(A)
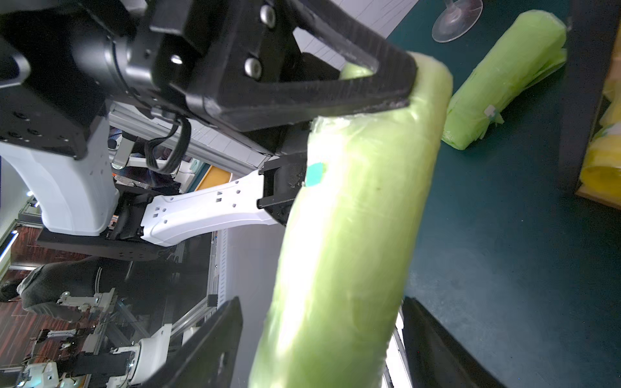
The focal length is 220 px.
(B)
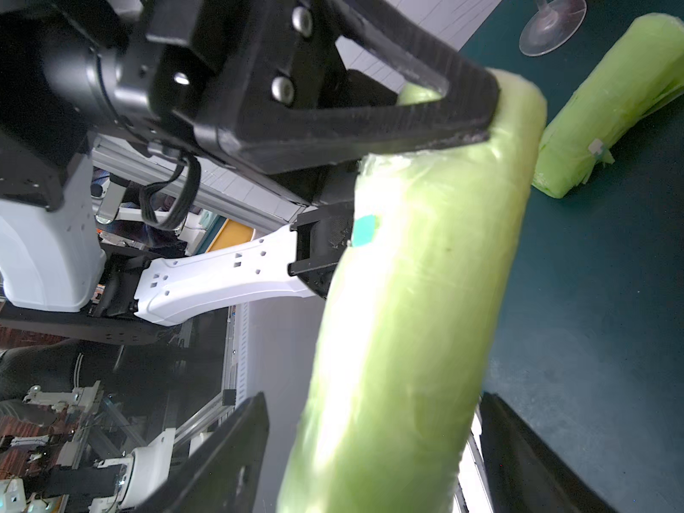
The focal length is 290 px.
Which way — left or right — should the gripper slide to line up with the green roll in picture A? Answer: Right.
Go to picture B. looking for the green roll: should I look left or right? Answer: Right.
